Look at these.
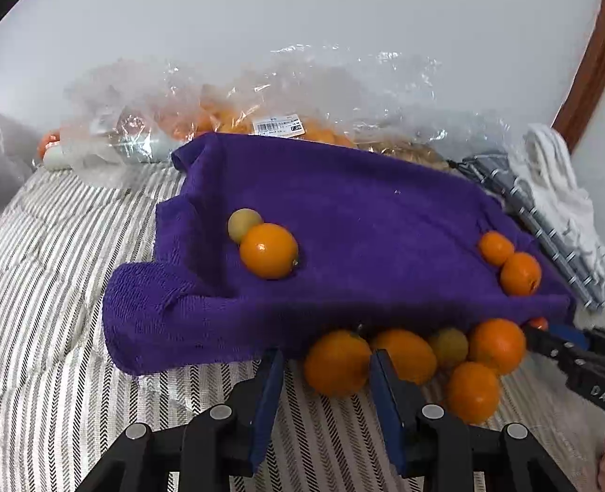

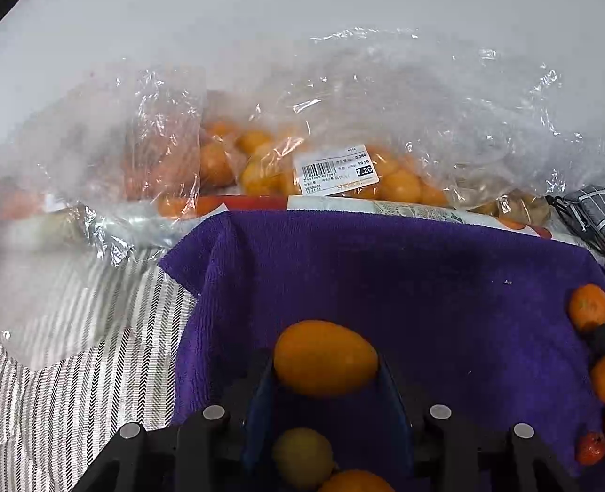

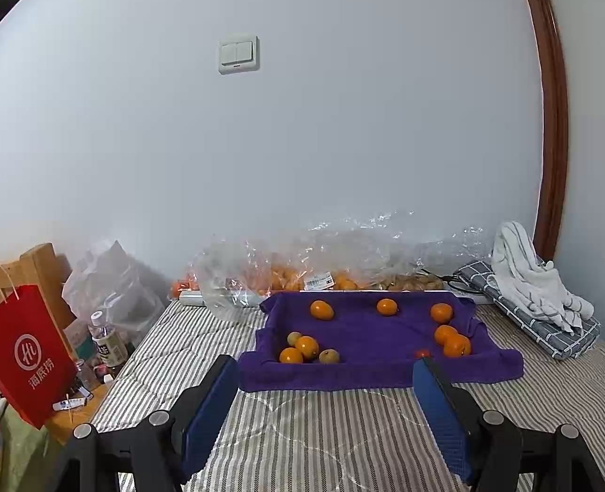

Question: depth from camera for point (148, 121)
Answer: 22.5 in.

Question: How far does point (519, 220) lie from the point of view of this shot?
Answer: 24.4 in.

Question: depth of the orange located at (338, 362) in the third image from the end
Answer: 4.4 in.

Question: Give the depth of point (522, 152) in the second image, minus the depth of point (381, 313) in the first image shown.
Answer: 3.1 in.

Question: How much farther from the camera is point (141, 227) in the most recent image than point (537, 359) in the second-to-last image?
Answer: 20.4 in.

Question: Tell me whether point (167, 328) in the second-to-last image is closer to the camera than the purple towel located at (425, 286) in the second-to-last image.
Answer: Yes.

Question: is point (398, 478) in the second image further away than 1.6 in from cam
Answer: Yes.

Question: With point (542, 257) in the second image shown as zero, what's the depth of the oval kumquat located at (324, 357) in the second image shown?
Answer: -3.2 in.

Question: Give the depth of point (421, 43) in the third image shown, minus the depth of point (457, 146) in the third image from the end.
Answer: 4.2 in.

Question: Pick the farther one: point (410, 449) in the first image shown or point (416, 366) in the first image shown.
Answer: Point (416, 366) in the first image shown.

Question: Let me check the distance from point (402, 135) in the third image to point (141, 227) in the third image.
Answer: 25.9 in.

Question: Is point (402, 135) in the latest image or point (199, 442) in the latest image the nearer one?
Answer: Point (199, 442) in the latest image.

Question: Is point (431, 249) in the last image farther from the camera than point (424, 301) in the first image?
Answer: Yes.

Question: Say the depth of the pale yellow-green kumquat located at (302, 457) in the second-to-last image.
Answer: 3.3 in.

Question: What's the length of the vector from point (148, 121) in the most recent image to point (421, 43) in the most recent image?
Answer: 25.4 in.

